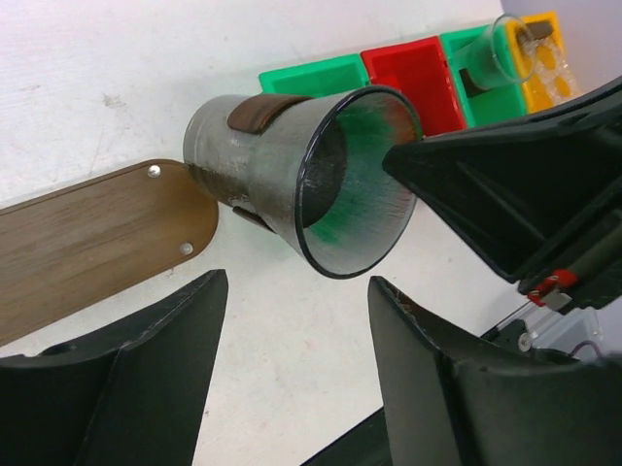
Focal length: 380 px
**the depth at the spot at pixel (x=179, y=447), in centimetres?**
9.8 cm

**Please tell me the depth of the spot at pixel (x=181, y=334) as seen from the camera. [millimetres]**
98 mm

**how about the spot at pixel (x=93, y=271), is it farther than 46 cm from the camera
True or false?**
false

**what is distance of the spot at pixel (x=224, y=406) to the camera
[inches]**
15.9 in

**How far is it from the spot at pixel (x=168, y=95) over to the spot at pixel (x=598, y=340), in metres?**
0.839 m

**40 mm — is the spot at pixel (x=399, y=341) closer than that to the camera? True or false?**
false

